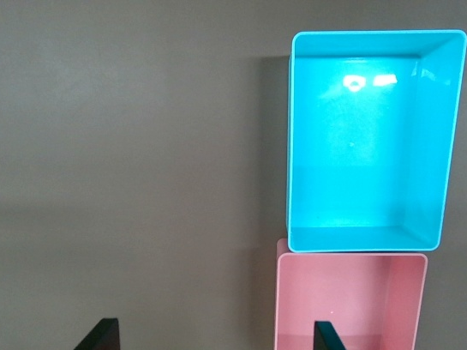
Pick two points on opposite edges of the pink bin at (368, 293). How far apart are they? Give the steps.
Physical size ≈ 25.5 cm
Edges: (275, 325), (415, 330)
Size in the image = sqrt((415 - 275)^2 + (330 - 325)^2) = 140 px
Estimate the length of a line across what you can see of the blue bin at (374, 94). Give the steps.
Physical size ≈ 32.5 cm
Edges: (374, 250), (378, 32)
Size in the image = sqrt((378 - 374)^2 + (250 - 32)^2) = 218 px
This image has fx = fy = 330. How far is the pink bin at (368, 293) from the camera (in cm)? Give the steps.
Distance = focal length * physical size / size in the image = 330 * 25.5 / 140 = 60.1 cm
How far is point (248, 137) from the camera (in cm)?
58.2
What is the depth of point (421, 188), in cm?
55.6
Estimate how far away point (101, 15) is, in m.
0.537
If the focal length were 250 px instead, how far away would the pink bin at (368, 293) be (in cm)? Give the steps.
Distance = focal length * physical size / size in the image = 250 * 25.5 / 140 = 45.5 cm
